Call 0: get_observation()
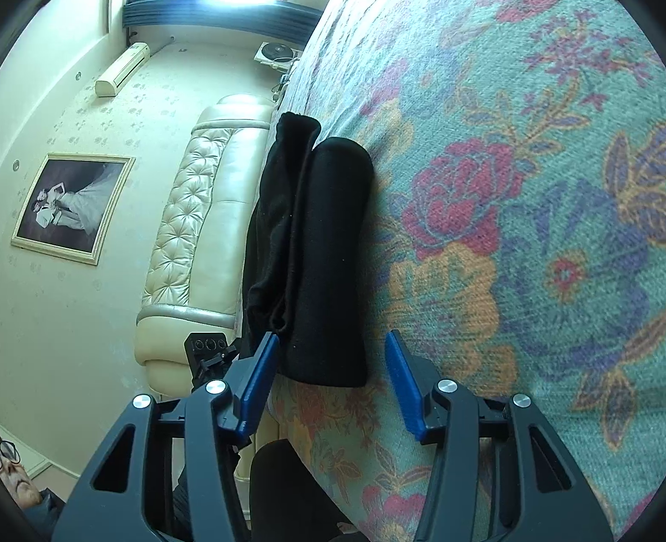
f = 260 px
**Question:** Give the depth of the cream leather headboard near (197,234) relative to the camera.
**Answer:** ~130.6cm

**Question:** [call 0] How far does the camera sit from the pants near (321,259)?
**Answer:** ~14.3cm

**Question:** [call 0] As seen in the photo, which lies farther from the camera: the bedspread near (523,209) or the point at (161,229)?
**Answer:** The point at (161,229)

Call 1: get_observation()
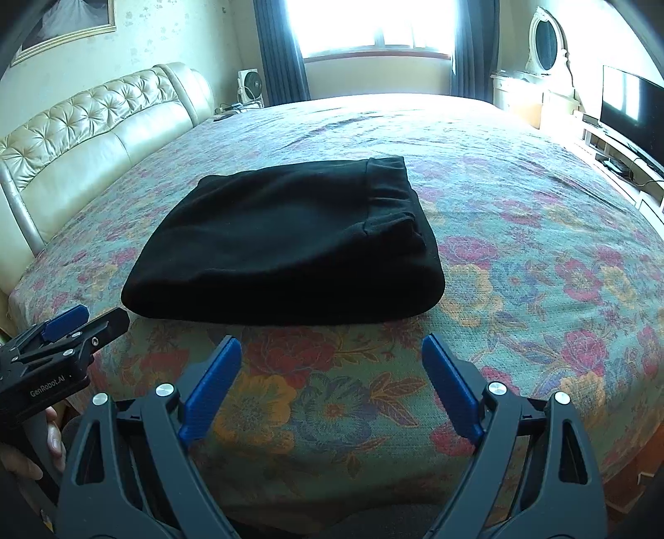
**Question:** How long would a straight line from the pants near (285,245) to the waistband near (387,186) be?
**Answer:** ~11.9cm

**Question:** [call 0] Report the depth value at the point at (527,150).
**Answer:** ~6.0cm

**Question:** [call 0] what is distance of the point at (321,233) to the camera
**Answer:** ~14.7cm

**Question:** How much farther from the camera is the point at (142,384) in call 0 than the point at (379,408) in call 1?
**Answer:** 103.7cm

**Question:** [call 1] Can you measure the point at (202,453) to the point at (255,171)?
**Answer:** ~32.4cm

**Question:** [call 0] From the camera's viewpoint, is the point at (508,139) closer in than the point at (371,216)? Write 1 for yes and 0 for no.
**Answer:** 1

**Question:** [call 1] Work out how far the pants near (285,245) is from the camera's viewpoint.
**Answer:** ~21.2cm

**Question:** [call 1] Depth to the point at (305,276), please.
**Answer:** ~19.0cm

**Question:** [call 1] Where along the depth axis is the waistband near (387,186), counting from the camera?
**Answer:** ~24.7cm

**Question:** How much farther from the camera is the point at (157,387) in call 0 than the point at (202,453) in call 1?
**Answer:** 94.0cm

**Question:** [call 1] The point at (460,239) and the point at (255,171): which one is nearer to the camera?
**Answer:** The point at (460,239)

